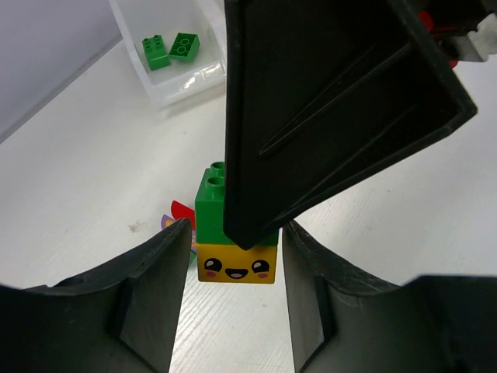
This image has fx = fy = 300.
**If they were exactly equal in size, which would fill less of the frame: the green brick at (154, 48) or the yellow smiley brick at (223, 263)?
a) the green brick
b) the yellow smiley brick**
a)

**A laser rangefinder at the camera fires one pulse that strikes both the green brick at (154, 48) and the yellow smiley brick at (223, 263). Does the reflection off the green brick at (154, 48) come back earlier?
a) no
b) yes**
a)

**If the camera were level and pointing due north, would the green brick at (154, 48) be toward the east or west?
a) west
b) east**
a)

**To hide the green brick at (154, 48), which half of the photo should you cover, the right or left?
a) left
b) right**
a)

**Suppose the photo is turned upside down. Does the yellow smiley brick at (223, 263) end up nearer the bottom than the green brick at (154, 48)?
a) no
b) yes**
a)

